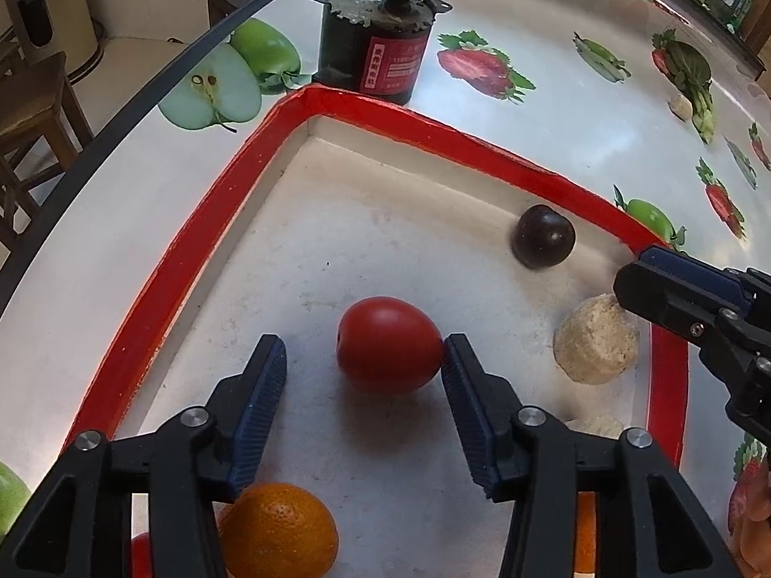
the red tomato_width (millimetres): 33
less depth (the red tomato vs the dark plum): red tomato
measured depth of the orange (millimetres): 74
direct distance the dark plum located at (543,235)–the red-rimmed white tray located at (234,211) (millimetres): 127
